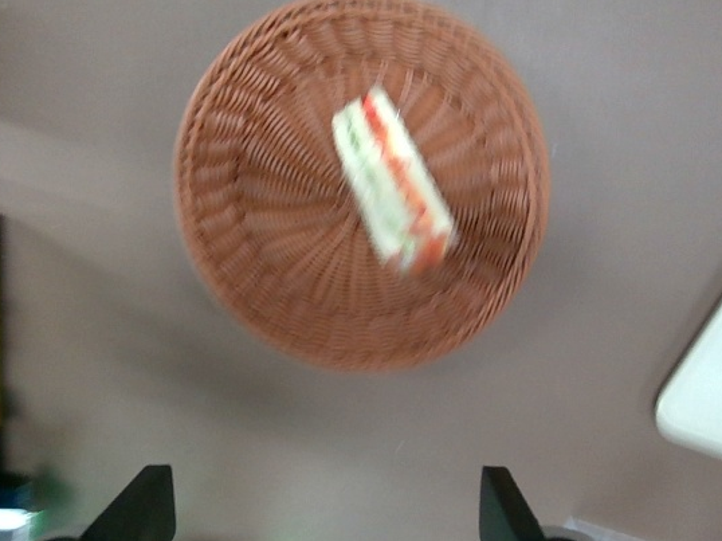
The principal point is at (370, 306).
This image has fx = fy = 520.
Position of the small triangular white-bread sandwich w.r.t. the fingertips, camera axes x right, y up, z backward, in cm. 3.6, 11.2, -17.6
